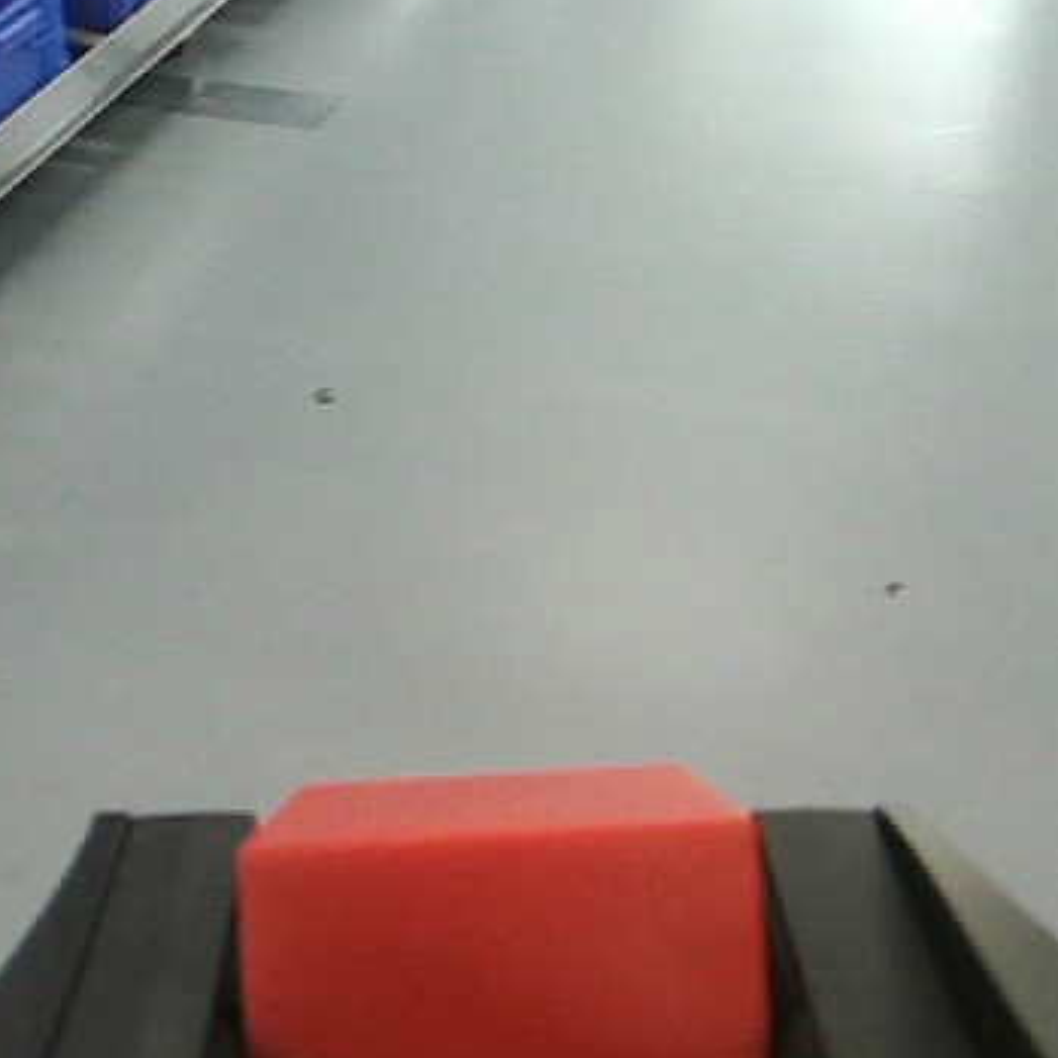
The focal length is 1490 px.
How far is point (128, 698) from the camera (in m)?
1.496
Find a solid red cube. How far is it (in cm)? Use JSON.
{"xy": [507, 968], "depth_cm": 10.1}
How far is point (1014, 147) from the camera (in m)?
2.325
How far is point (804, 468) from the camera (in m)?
1.728
